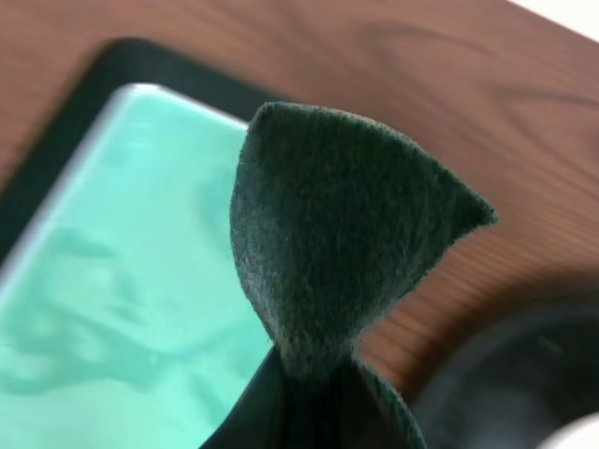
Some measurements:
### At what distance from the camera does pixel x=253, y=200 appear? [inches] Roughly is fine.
It's roughly 3 inches from the lens.

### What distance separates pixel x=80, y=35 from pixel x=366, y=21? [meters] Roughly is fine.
Best guess: 0.21 meters.

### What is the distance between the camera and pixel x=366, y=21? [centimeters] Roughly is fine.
Depth: 32 centimeters.

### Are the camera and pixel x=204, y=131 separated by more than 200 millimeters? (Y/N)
Y

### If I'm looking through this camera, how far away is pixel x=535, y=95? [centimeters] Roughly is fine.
That's 32 centimeters.

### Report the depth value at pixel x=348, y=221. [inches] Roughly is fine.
3 inches, roughly.

